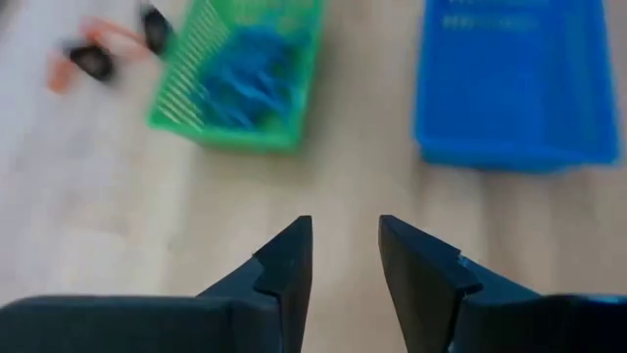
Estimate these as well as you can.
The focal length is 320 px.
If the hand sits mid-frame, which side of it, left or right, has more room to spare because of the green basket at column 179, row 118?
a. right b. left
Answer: a.
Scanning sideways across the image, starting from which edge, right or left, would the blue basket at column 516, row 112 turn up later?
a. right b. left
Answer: b.
